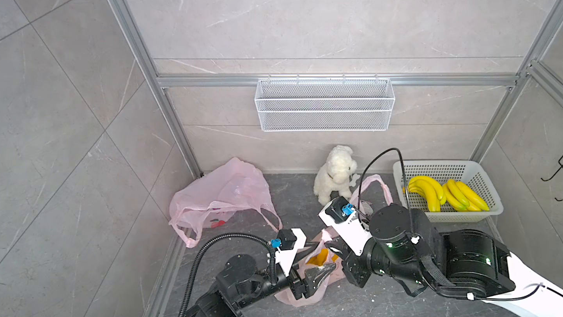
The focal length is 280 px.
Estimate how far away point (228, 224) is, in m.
1.07
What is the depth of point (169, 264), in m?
1.01
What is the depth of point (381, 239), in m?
0.35
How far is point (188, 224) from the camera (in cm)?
91.1
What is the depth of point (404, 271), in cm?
40.1
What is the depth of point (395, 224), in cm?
35.7
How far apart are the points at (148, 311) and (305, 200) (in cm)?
64.7
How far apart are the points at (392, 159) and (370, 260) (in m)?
0.86
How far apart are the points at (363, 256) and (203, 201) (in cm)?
69.3
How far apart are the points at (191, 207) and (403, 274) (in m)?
0.76
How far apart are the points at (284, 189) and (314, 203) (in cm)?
14.4
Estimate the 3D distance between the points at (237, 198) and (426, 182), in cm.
72.0
